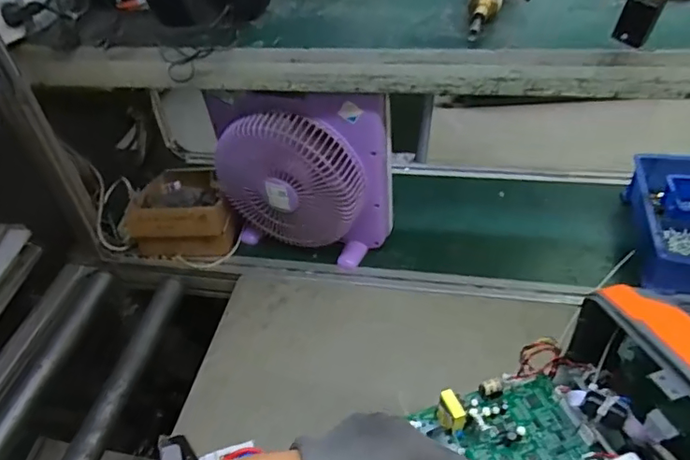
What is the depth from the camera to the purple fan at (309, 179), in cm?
90.4
